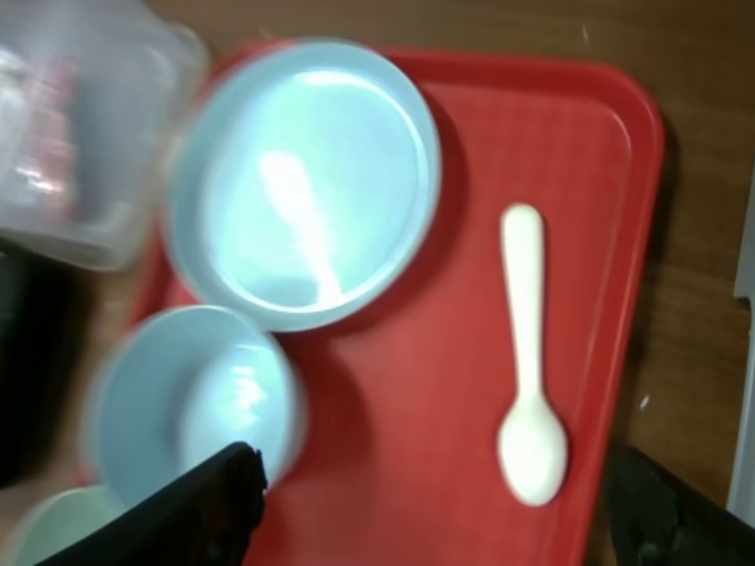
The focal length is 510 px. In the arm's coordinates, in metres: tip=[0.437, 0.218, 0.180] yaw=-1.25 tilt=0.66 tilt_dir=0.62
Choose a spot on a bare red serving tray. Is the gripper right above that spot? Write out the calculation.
Bare red serving tray: pixel (392, 496)
Where the gripper would land: (508, 414)
Offset right in the image ≈ -0.066 m
Offset up in the image ≈ -0.047 m
Image right, in the arm's axes = (cos(yaw), sin(yaw)) = (cos(-1.25), sin(-1.25)) = (0.315, -0.949)
Image up, in the arm's axes = (-sin(yaw), cos(yaw)) = (0.949, 0.315)
Move = offset right × image right + offset up × image up = -0.066 × (0.315, -0.949) + (-0.047) × (0.949, 0.315) = (-0.065, 0.048) m
Target = tip + move = (0.437, 0.218) + (-0.065, 0.048) = (0.372, 0.266) m
Length of the move = √((-0.065)² + 0.048²) = 0.081 m
Lined up (within 0.02 m)? 0.081 ≥ 0.02, so no
